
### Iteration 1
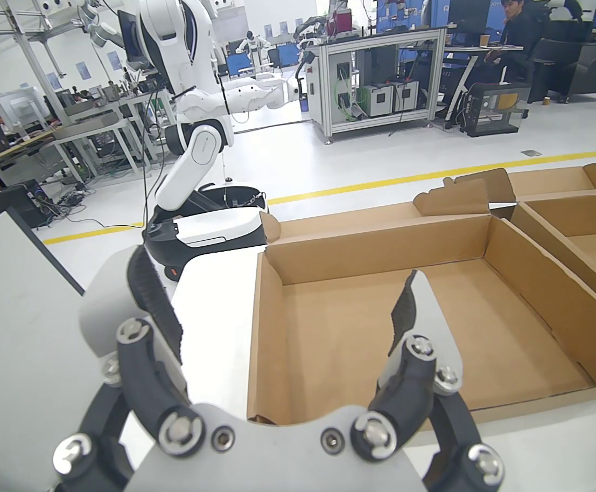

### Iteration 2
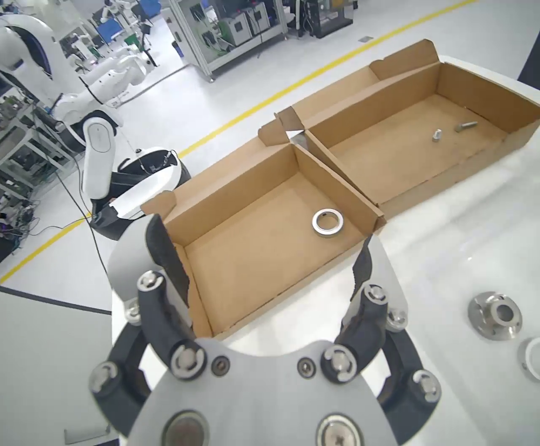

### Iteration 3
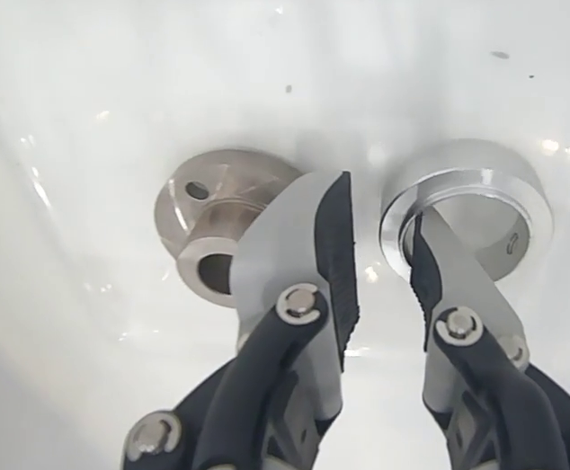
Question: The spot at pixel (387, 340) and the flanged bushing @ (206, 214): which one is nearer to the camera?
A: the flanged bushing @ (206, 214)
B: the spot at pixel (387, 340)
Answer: A

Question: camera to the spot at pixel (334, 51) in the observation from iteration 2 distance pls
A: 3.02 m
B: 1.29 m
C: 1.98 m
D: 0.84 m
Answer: C

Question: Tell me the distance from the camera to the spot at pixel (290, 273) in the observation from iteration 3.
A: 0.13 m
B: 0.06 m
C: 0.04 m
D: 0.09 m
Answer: D

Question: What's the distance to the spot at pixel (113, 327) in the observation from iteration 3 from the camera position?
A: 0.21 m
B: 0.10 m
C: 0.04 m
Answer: A

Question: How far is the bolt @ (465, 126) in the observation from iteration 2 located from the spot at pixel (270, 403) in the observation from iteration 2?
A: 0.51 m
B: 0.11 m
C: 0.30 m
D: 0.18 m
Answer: A

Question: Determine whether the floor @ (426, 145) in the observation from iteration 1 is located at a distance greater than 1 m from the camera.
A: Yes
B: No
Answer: A

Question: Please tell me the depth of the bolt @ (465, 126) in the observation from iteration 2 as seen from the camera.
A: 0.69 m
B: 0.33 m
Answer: B

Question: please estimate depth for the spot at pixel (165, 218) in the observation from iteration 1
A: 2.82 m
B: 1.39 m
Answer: B

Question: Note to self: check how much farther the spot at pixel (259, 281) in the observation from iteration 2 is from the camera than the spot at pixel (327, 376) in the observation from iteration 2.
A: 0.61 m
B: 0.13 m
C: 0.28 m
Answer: C

